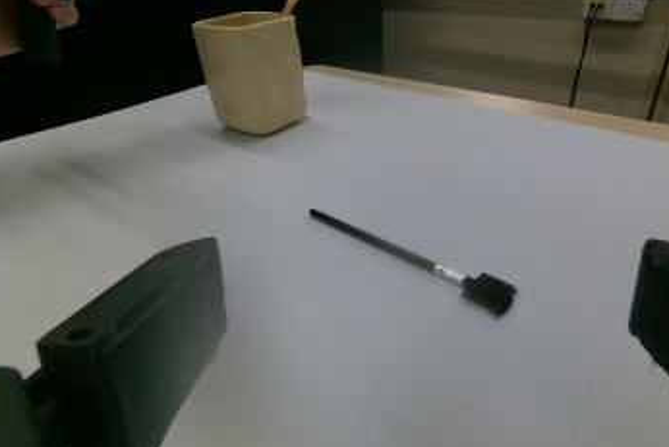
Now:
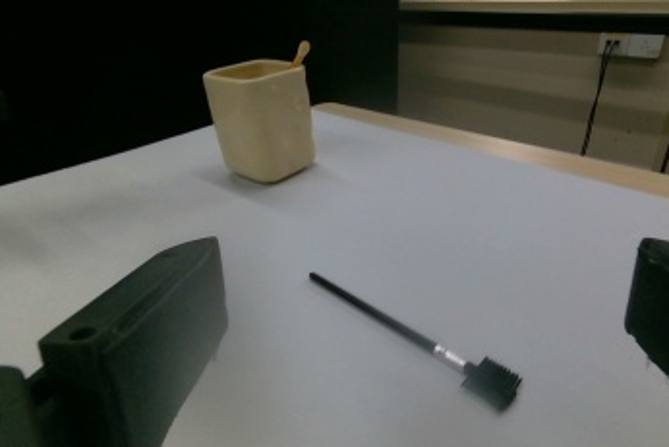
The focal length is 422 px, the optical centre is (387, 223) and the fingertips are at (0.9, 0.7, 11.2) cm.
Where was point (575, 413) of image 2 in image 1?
[567, 315]
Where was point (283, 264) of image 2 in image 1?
[281, 204]
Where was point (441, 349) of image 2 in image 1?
[440, 267]
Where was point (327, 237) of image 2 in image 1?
[324, 179]
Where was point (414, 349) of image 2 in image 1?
[414, 269]
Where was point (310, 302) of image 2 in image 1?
[310, 236]
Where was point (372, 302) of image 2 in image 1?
[371, 232]
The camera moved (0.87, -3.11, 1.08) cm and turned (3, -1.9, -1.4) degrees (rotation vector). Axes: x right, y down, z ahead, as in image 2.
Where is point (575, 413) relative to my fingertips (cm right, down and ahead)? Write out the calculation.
In image 1: (567, 315)
Lens distortion: small
Corrected for the turn = (567, 315) rotated by (-3, 1.9, 1.4) degrees = (584, 345)
Disparity in y = 345 - 413 = -68 px
Pixels from centre = 345 - 223 = 122 px
Depth = (focal length * move down - pixels from centre * move ahead) / disparity = (422 * (-3.11) - 122 * 1.08) / (-68) = (-1312.42 - 131.76) / (-68) = -1444.18 / (-68) = 21.2 cm
Right of the camera = (x - centre x) * depth / focal length = (575 - 387) * 21.2 / 422 = 9.4 cm
Down from the camera = (y - centre y) * depth / focal length = (413 - 223) * 21.2 / 422 = 9.5 cm
Offset = (right, down, depth) - fingertips = (9.4, 9.5, 21.2) - (0.9, 0.7, 11.2) = (8.5, 8.8, 10.0) cm
Between the fingers? no
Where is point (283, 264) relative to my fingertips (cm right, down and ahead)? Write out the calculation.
In image 1: (281, 204)
Lens distortion: small
Corrected for the turn = (281, 204) rotated by (-3, 1.9, 1.4) degrees = (296, 224)
Disparity in y = 224 - 264 = -40 px
Pixels from centre = 224 - 223 = 1 px
Depth = (focal length * move down - pixels from centre * move ahead) / disparity = (422 * (-3.11) - 1 * 1.08) / (-40) = (-1312.42 - 1.08) / (-40) = -1313.5 / (-40) = 32.8 cm
Right of the camera = (x - centre x) * depth / focal length = (283 - 387) * 32.8 / 422 = -8.1 cm
Down from the camera = (y - centre y) * depth / focal length = (264 - 223) * 32.8 / 422 = 3.2 cm
Offset = (right, down, depth) - fingertips = (-8.1, 3.2, 32.8) - (0.9, 0.7, 11.2) = (-9.0, 2.5, 21.6) cm
Between the fingers? no
